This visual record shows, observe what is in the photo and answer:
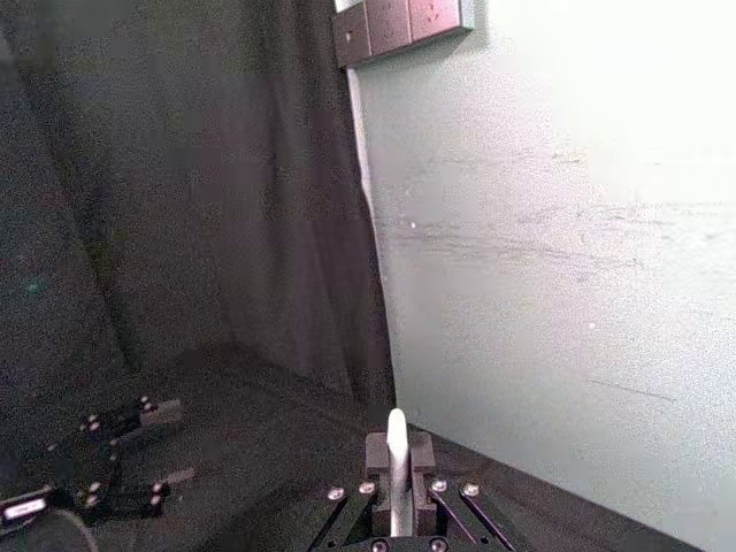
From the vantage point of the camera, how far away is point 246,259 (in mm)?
794

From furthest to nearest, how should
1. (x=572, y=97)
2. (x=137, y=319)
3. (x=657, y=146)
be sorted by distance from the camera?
(x=137, y=319), (x=572, y=97), (x=657, y=146)

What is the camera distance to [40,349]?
653 mm

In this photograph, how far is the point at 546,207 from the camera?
63.9cm

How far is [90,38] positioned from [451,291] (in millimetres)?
667

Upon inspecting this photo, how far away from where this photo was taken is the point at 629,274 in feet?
1.933

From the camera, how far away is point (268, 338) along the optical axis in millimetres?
845

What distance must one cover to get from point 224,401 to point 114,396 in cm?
18.7

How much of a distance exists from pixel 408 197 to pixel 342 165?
13.2 centimetres

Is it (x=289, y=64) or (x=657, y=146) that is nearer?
(x=657, y=146)

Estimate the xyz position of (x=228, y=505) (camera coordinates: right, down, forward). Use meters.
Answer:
(-0.143, 0.235, 0.460)

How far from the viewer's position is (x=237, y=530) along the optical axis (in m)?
0.430

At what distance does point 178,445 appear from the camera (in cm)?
55.9

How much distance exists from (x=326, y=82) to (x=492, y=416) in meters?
0.657

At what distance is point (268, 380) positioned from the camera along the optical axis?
67.8cm

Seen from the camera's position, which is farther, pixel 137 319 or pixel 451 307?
pixel 451 307

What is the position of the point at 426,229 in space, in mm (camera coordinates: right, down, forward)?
(103, -83, 798)

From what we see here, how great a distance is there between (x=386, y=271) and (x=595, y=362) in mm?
401

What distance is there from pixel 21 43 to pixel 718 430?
1028 millimetres

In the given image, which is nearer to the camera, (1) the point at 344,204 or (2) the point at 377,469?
(2) the point at 377,469

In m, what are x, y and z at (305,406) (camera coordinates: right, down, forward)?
(-0.084, 0.176, 0.611)

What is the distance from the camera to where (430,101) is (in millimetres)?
713

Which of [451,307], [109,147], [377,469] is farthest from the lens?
[451,307]
